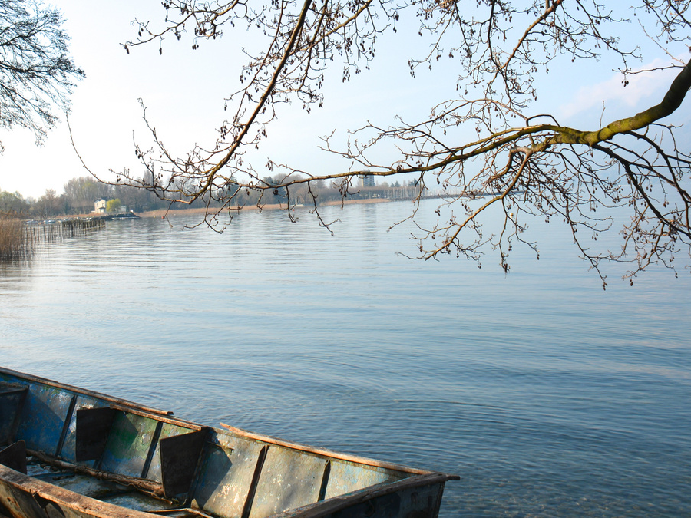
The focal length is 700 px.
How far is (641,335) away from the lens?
51.1 ft

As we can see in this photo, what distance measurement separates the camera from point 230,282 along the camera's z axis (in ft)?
87.2

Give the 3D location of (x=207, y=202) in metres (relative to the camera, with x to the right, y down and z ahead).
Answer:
(-0.89, -0.36, 4.41)

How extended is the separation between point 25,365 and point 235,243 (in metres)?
33.6

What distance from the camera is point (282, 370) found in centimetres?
1313

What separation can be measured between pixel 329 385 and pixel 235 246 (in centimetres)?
3331

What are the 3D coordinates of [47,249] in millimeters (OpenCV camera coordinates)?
(-21925, -659, 49440)

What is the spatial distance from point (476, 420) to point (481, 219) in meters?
66.8

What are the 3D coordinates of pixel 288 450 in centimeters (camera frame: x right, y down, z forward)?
(-47, 151, 565)

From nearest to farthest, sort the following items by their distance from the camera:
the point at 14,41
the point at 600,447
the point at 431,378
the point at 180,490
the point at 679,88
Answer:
the point at 679,88
the point at 180,490
the point at 600,447
the point at 431,378
the point at 14,41

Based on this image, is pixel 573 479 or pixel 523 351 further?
pixel 523 351

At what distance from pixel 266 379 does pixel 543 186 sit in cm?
843

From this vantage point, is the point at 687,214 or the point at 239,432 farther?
the point at 239,432

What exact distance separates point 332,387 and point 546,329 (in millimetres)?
6347

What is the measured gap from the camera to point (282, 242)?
45822 mm

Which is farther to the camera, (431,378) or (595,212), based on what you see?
(431,378)

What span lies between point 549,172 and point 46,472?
5.53 m

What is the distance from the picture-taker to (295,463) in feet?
18.2

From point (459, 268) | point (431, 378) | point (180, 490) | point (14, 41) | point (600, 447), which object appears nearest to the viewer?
point (180, 490)

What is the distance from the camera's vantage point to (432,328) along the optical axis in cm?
1665

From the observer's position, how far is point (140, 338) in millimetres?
16487

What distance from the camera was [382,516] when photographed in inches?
176

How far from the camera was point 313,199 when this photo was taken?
464 cm
